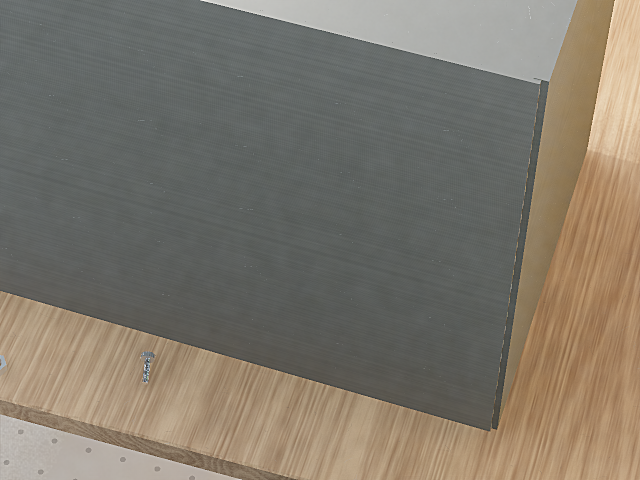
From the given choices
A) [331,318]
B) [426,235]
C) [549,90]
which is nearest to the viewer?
[549,90]

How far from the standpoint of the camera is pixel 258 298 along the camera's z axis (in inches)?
55.72

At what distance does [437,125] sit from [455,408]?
0.349m

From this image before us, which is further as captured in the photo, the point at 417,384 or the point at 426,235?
the point at 417,384

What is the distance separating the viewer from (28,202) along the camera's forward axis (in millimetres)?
1415

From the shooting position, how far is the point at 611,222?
1.583m

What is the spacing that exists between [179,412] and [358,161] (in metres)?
0.341

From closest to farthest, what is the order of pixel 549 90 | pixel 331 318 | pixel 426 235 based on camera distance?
pixel 549 90
pixel 426 235
pixel 331 318

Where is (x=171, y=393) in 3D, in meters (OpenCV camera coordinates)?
(-0.123, 0.127, 1.483)

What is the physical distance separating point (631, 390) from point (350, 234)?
32.2 centimetres

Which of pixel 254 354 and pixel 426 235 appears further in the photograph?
pixel 254 354

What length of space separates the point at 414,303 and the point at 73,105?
29.4 centimetres

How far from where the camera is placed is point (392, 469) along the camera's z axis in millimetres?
1440

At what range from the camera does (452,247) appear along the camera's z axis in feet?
4.184

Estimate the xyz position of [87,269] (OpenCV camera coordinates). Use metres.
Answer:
(-0.191, 0.024, 1.467)

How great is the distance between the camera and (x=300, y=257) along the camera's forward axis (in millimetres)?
1350

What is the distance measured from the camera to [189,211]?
1.350 m

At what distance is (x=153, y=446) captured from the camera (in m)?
1.467

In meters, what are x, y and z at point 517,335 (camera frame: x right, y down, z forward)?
(0.155, 0.075, 1.405)

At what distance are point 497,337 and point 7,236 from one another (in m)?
0.415

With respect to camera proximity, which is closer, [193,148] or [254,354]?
[193,148]

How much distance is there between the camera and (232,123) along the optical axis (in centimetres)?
124.5

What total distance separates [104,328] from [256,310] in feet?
0.529
